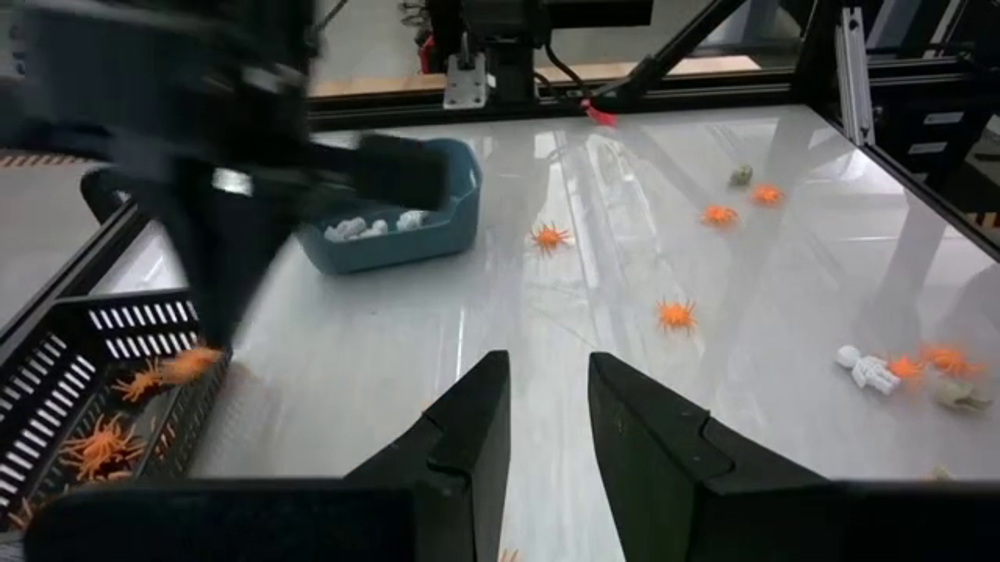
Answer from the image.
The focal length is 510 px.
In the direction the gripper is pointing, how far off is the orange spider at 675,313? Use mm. 233 millimetres
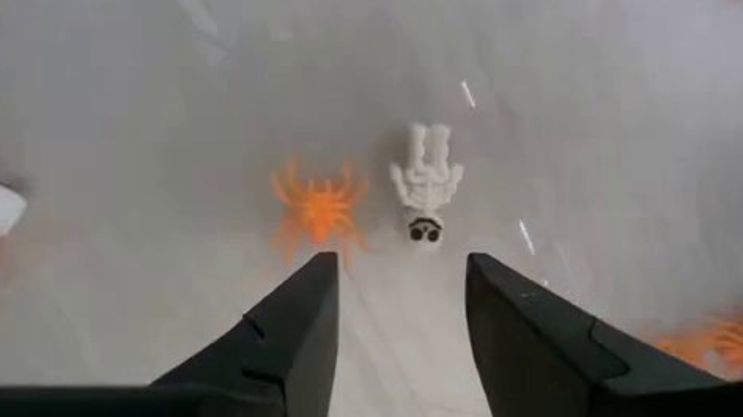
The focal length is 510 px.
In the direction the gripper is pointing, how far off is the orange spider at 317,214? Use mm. 39 millimetres
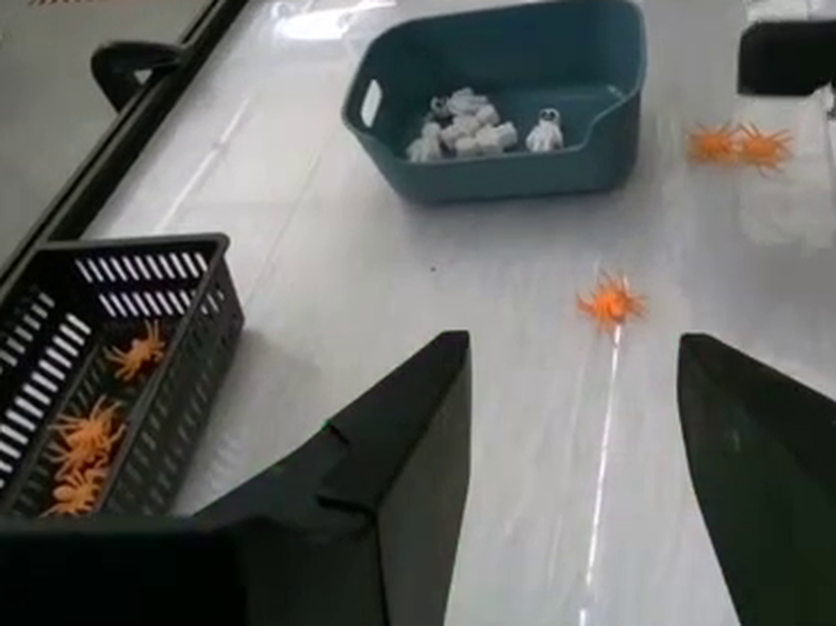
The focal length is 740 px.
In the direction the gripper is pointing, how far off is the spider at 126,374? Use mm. 219 millimetres
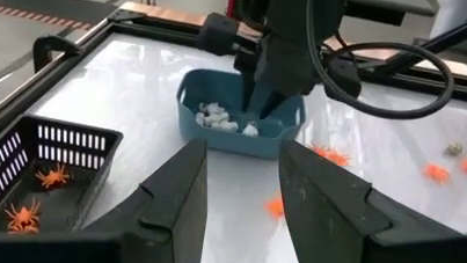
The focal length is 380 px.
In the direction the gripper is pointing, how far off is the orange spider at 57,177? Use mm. 232 millimetres
